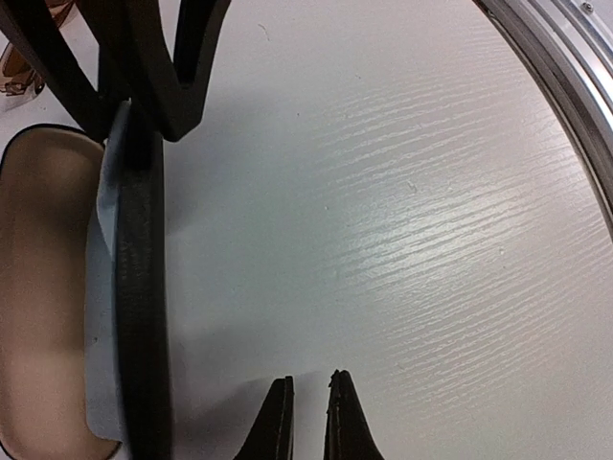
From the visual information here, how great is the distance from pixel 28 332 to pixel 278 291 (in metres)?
0.113

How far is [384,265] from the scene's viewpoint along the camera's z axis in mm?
131

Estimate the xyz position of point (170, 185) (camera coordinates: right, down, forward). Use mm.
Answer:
(-61, -19, 148)

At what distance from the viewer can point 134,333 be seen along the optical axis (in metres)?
0.078

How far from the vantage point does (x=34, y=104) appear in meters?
0.178

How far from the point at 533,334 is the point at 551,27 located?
7.88 inches

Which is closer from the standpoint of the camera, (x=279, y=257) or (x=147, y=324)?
(x=147, y=324)

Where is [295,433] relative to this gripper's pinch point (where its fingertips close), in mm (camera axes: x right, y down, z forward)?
(0, 33, 23)

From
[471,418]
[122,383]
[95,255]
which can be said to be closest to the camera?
[122,383]

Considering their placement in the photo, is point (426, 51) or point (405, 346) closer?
point (405, 346)

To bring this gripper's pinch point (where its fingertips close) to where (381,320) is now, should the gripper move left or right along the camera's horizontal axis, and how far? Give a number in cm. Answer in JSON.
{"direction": "right", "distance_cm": 3.4}

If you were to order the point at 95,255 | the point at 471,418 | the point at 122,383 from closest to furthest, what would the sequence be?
the point at 122,383 → the point at 471,418 → the point at 95,255

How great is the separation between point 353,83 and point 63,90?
131mm

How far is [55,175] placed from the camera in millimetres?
123

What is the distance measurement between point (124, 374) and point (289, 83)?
0.147 m

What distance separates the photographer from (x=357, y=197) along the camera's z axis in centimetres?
13.9

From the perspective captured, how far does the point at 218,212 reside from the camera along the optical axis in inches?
5.61

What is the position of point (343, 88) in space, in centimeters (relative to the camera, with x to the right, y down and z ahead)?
(2.3, -6.9, 15.4)

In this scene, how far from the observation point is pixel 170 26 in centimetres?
18.1

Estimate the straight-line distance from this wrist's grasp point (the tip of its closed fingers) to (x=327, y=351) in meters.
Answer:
0.033

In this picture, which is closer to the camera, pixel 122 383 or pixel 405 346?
pixel 122 383

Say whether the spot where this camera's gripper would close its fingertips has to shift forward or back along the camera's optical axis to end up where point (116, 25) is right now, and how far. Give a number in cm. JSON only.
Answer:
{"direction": "back", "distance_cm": 4.1}

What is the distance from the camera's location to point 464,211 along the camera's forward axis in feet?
0.439

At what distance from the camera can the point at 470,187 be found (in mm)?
136

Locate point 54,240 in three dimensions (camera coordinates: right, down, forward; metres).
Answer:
(-0.111, 0.007, 0.121)

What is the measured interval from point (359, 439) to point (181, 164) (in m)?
0.137

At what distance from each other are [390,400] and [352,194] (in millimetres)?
89
